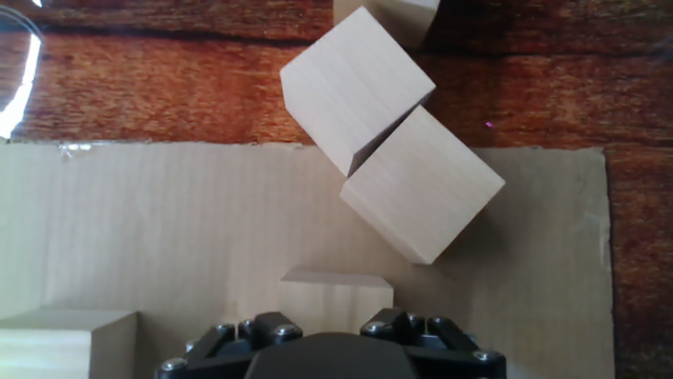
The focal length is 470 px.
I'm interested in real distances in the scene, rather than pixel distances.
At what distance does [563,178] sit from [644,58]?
0.336 feet

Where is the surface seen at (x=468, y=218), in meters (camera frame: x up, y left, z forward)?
(-0.017, -0.066, 0.243)

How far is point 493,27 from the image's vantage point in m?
0.323

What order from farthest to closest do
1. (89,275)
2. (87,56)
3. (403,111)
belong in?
(87,56) → (89,275) → (403,111)

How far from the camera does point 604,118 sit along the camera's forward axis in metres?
0.319

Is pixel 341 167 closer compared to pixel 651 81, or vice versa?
pixel 341 167

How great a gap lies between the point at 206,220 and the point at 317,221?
6.9 cm

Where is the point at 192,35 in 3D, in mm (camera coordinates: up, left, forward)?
(99, 98, 316)

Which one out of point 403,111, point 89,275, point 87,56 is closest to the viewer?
point 403,111

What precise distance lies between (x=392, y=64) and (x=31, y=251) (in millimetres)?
246

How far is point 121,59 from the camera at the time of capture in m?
0.314

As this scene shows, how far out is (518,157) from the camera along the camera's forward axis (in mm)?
312

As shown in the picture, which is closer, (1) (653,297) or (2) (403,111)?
(2) (403,111)

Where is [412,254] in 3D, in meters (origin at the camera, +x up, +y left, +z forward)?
(-0.037, -0.039, 0.257)

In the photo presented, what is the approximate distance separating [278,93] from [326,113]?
0.073 m

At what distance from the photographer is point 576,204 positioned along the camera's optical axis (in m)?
0.309

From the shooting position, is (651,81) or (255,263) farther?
(651,81)

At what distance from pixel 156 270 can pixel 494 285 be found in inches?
8.34

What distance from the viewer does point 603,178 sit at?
1.025ft

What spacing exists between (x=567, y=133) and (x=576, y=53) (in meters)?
0.056

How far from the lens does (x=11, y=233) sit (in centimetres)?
29.5

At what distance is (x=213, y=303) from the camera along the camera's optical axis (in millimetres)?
294

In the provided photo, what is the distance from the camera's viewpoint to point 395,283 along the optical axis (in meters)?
0.299
